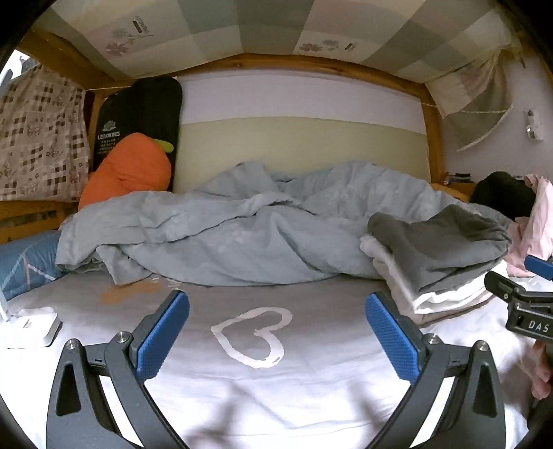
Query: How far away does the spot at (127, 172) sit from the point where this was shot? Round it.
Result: 69 cm
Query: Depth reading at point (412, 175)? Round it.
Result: 104 cm
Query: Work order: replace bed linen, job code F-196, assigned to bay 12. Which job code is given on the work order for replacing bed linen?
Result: F-196
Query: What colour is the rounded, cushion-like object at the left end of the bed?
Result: It is orange.
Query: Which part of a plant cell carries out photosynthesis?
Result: The chloroplast
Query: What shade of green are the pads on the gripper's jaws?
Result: They're blue, not green.
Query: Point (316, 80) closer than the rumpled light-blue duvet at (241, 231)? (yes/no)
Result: no
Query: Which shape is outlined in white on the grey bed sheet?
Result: A heart
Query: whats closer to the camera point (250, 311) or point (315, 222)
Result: point (250, 311)
